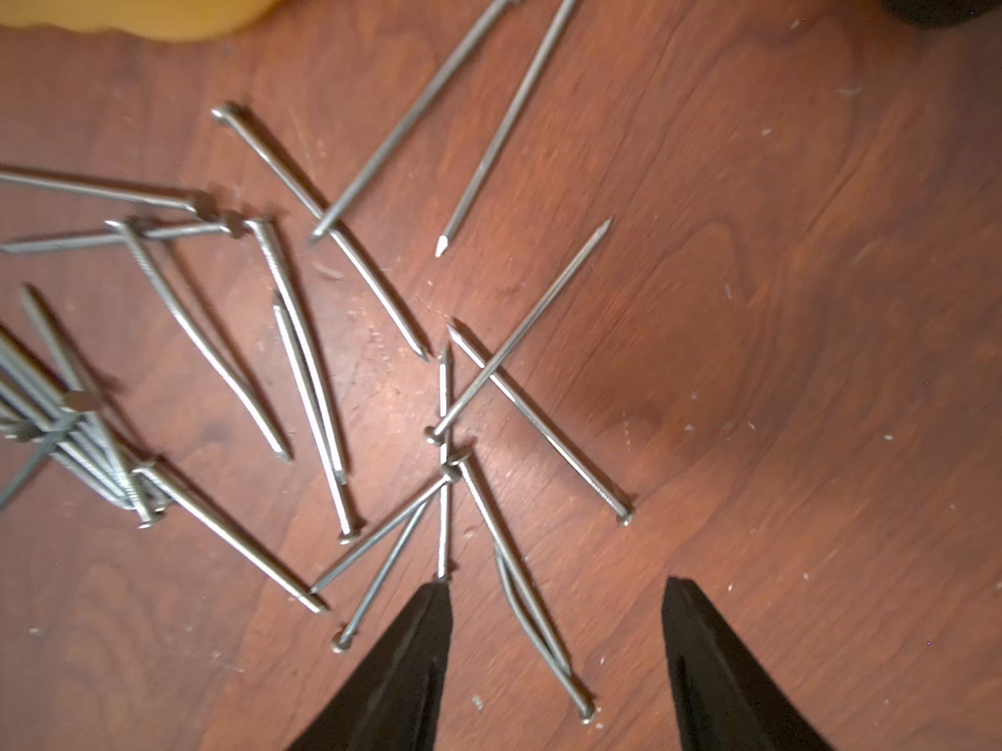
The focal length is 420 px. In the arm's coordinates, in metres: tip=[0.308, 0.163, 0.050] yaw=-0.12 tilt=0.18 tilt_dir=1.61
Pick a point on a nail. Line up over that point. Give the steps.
Nail: pixel (436, 431)
Going straight down, the gripper lands at: (565, 506)
Offset right in the picture ≈ -0.038 m
Offset up in the picture ≈ 0.025 m
Picture right, in the arm's axes = (cos(yaw), sin(yaw)) = (cos(-0.12), sin(-0.12)) = (0.993, -0.120)
Picture up, in the arm's axes = (-sin(yaw), cos(yaw)) = (0.120, 0.993)
Move = offset right · picture right + offset up · picture up = -0.038 · (0.993, -0.120) + 0.025 · (0.120, 0.993) = (-0.035, 0.029) m
New position = tip + move = (0.308, 0.163) + (-0.035, 0.029) = (0.273, 0.192) m
Length of the move = √((-0.035)² + 0.029²) = 0.045 m
Lined up to begin with (within 0.02 m)? 0.045 ≥ 0.02, so no
